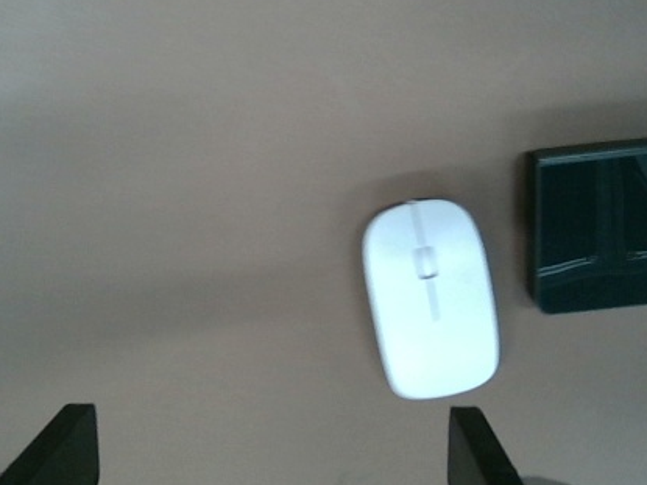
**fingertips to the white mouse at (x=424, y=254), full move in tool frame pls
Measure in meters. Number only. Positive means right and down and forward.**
(+0.06, -0.03, +0.13)

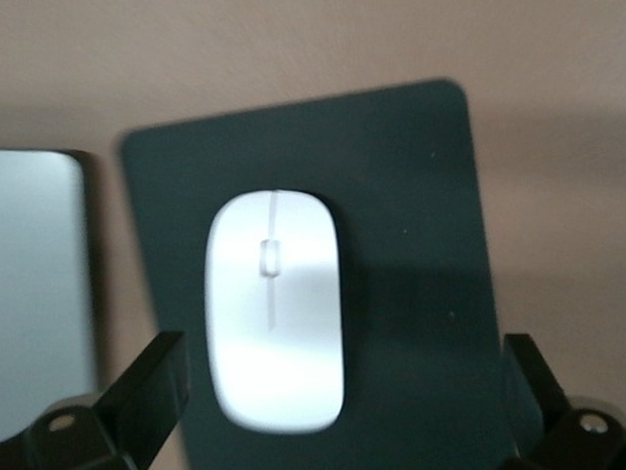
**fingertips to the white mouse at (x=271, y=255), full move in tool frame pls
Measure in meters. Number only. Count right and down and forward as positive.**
(-0.04, -0.02, +0.07)

